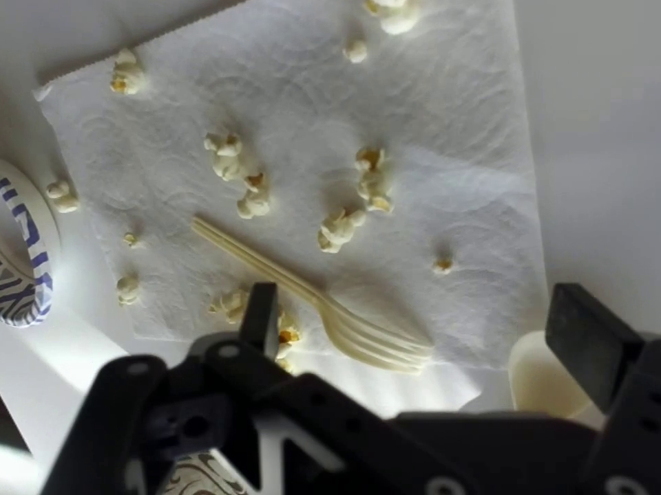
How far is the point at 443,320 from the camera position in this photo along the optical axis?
0.23m

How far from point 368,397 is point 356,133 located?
14.2 cm

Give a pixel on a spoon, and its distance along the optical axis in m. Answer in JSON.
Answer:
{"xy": [540, 374], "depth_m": 0.215}

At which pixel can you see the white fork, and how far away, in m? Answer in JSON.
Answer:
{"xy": [321, 299], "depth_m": 0.261}

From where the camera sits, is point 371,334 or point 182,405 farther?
point 371,334

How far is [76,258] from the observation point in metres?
0.36

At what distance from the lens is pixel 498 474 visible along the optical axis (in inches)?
3.26

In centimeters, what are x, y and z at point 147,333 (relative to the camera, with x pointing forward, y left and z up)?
(35.5, 13.0, -6.1)

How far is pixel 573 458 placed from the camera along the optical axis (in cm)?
8.6

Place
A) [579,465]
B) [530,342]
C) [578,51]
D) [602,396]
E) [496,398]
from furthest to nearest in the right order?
[496,398]
[530,342]
[578,51]
[602,396]
[579,465]

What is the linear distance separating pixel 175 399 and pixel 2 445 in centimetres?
174.2

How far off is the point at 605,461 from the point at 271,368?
63 mm

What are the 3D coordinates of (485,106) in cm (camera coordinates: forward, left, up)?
(18.8, -5.7, 5.2)

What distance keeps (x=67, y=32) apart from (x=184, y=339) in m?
0.20

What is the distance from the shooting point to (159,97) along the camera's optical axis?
0.867 ft

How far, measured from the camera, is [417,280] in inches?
9.04

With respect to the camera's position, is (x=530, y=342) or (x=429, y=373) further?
(x=429, y=373)

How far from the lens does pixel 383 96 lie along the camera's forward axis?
0.671 ft

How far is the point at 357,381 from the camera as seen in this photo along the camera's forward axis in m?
0.27
